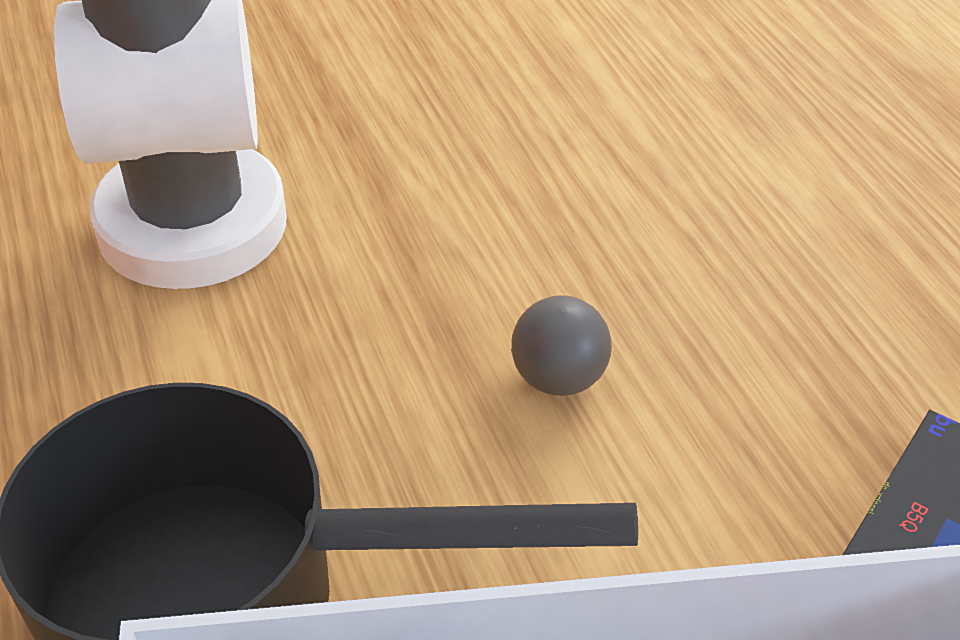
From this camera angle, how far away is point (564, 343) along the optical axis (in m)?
0.787

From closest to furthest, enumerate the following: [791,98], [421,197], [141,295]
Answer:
1. [141,295]
2. [421,197]
3. [791,98]

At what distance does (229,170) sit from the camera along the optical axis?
2.933 ft

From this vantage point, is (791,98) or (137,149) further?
(791,98)

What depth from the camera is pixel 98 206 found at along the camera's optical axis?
36.01 inches

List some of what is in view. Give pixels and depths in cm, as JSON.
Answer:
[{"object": "pot", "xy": [215, 515], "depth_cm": 75.9}]

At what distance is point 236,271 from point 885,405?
0.466 meters

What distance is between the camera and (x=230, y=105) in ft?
2.675

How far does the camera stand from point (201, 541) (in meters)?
0.746

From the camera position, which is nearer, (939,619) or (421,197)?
(939,619)

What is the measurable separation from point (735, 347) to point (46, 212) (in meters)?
0.536

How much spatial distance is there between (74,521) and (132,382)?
0.132 meters

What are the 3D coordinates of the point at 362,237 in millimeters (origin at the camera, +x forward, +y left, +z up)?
(945, 90, 63)

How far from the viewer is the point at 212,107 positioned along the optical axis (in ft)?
2.671

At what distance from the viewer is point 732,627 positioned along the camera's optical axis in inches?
22.39

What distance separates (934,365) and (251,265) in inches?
19.37

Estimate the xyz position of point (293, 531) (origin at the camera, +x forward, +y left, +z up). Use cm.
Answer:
(75.1, 11.3, -12.9)

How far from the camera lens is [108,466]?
0.734 metres
